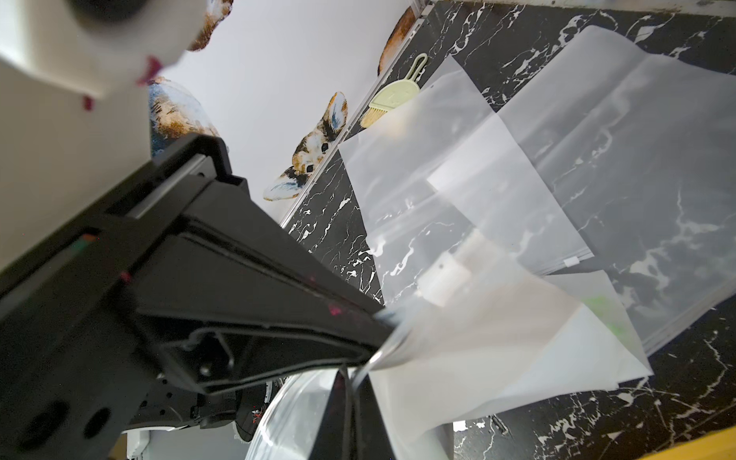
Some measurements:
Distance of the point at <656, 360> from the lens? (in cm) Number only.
24
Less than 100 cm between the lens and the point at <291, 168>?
yep
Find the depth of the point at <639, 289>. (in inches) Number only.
10
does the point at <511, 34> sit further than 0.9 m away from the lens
nope
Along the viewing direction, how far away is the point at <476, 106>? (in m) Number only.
0.41
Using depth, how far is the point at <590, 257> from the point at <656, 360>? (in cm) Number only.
9
